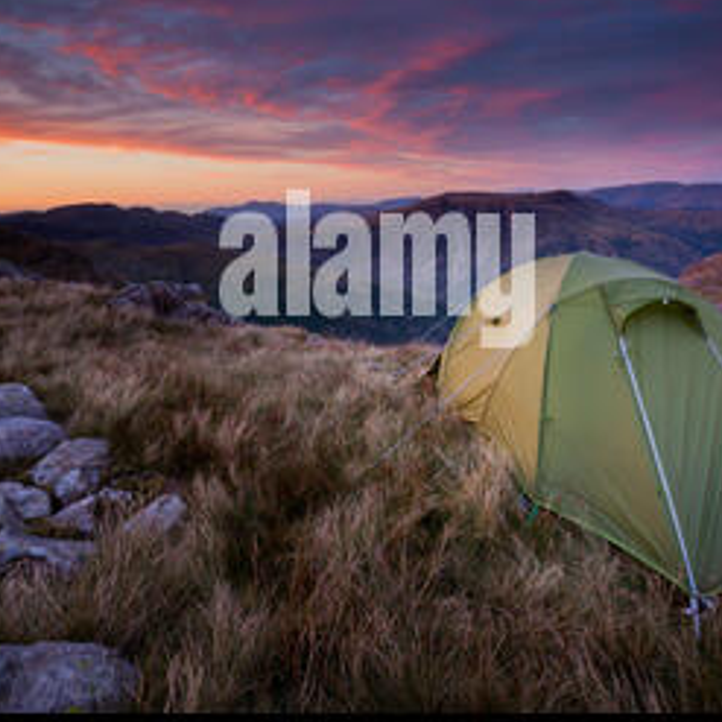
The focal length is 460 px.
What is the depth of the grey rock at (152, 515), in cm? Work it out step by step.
Edge pixels: (127, 530), (179, 496)
True size ≈ 39.2 cm
Size in pixels = √((179 − 127)² + (530 − 496)²) = 62 px
Distance from the camera = focal length × true size / size in pixels = 460 × 39.2 / 62 = 290.8 cm
